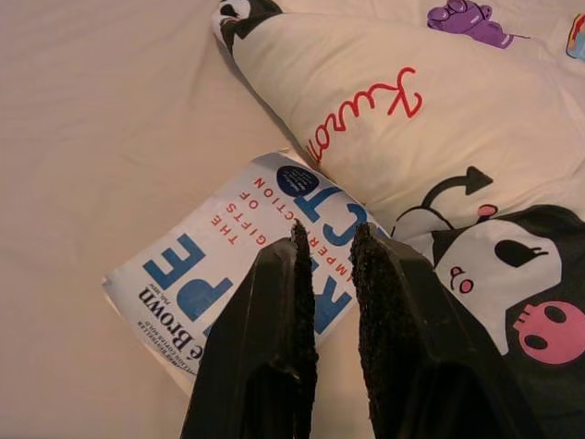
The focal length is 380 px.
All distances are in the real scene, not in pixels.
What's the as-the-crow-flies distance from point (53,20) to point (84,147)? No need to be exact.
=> 8 in.
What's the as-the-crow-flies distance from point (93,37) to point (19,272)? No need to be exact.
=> 11 in.
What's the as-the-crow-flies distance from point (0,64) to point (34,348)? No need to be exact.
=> 12 in.
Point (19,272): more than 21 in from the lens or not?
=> No.
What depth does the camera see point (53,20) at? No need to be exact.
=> 17 in.
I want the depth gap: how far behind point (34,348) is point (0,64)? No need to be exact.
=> 5 in.
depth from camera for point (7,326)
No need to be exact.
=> 11 in.
